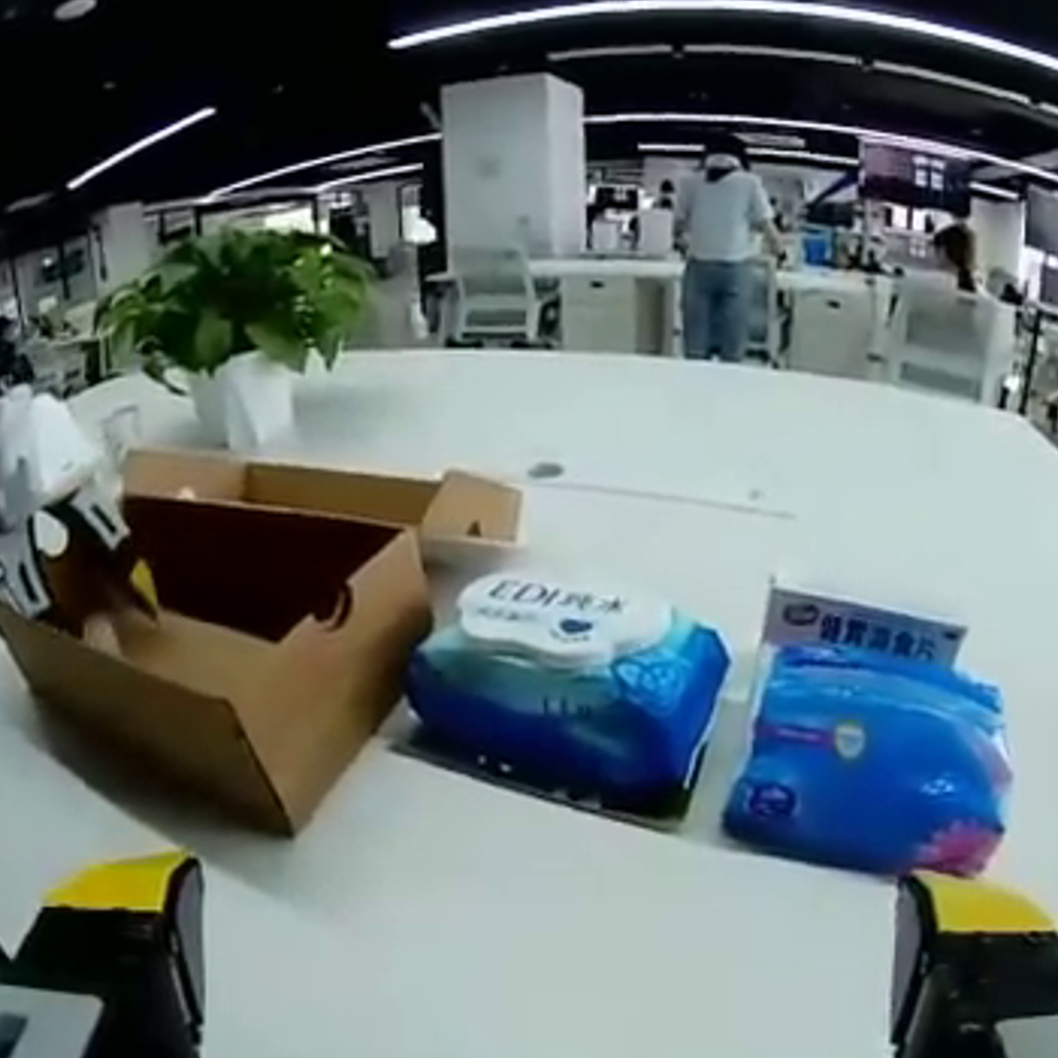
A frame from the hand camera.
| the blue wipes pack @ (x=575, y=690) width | 14.2 cm |
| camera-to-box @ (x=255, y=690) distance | 23.7 cm |
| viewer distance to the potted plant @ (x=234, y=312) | 66.6 cm |
